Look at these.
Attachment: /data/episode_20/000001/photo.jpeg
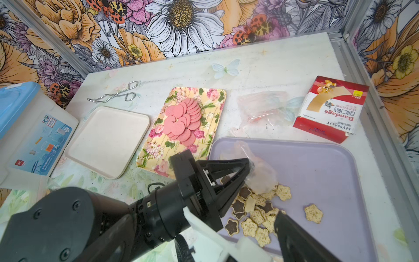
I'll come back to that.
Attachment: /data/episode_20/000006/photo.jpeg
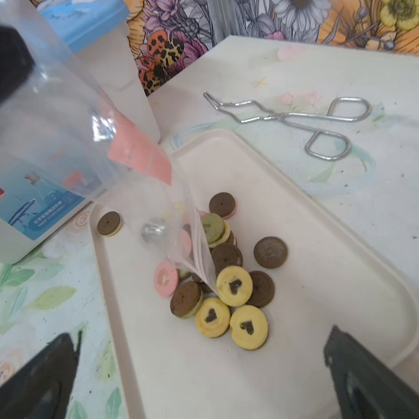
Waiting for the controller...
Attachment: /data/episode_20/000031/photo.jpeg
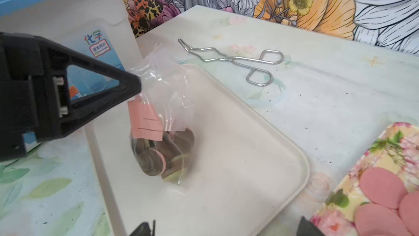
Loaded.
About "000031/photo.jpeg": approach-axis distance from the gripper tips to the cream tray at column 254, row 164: 13 centimeters
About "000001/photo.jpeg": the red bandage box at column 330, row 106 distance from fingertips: 39 centimeters
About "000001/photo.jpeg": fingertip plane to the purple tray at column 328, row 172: 19 centimeters
